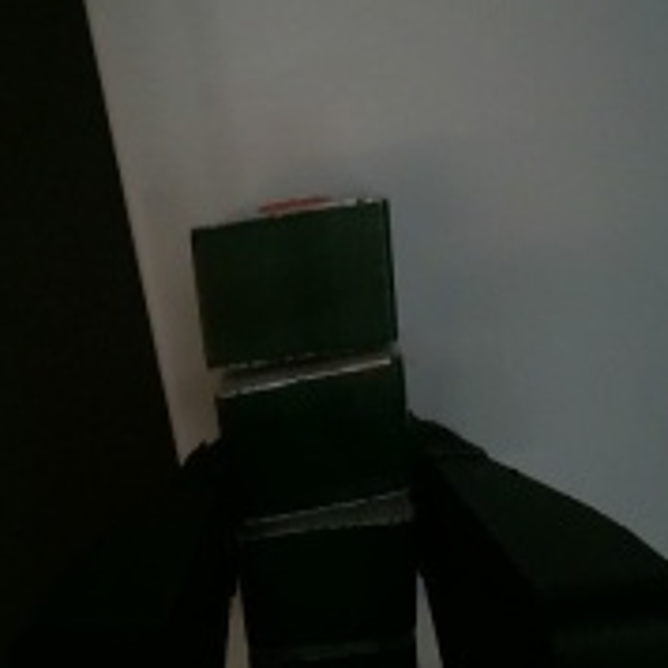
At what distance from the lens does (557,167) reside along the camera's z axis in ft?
0.544

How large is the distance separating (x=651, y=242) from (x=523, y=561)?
114 millimetres

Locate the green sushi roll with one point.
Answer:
[298, 283]

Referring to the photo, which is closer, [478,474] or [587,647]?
[587,647]

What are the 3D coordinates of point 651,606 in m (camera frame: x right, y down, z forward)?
(0.039, 0.025, 0.074)

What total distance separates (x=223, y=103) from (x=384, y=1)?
47mm

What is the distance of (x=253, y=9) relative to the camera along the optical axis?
158 mm

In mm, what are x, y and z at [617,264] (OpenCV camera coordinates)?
(78, -14, 170)

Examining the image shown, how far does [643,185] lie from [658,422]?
1.99 inches

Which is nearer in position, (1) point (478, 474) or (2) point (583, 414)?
(1) point (478, 474)

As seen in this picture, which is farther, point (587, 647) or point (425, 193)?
point (425, 193)

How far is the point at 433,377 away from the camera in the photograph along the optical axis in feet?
0.569

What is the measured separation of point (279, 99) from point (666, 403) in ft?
0.415

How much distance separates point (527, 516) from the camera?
9.4cm

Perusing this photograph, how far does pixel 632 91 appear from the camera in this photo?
164mm

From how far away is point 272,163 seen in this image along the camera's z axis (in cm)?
16.3

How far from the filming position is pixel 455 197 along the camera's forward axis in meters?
0.166

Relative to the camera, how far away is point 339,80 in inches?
6.31
